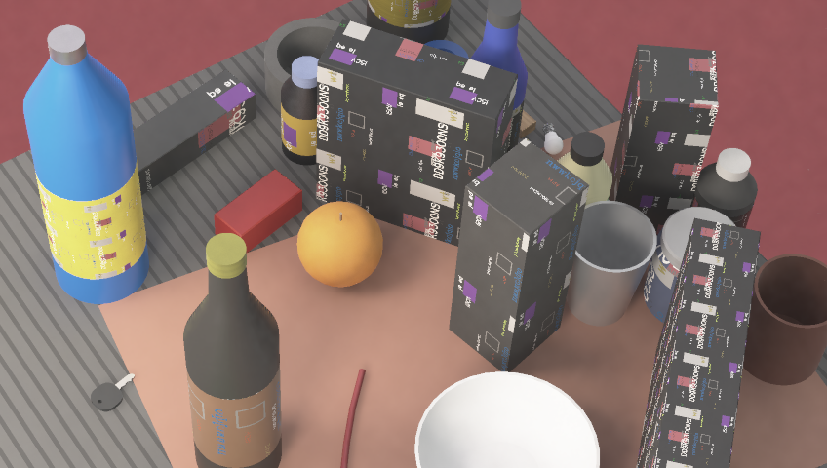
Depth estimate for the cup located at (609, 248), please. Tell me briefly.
It's roughly 1.63 m from the lens.

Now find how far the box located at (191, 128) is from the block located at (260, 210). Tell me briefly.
That's roughly 0.12 m.

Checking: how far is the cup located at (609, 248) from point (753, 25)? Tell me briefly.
~1.36 m

